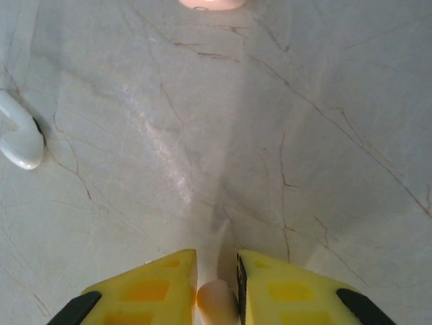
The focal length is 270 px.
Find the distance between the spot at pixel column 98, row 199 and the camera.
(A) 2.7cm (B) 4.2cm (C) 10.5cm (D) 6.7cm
(C) 10.5cm
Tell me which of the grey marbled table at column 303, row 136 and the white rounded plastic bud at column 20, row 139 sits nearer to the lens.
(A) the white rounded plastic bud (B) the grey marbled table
(B) the grey marbled table
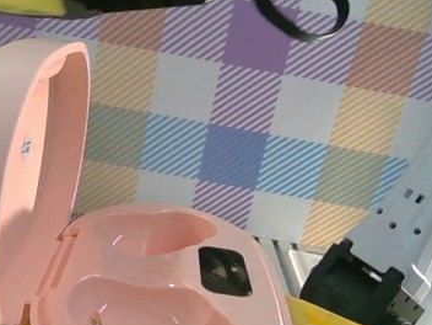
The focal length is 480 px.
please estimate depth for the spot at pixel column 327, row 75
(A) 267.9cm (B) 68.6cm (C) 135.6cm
(B) 68.6cm
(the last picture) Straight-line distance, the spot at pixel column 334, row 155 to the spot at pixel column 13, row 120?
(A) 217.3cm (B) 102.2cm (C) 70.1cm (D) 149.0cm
(C) 70.1cm
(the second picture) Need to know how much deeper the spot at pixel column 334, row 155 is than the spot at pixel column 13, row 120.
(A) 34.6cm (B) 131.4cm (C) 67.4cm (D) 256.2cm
(C) 67.4cm
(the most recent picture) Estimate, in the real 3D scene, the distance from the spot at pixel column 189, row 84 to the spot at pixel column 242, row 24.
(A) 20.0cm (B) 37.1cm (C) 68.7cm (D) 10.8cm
(D) 10.8cm
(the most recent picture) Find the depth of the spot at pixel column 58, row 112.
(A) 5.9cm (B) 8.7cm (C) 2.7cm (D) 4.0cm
(B) 8.7cm
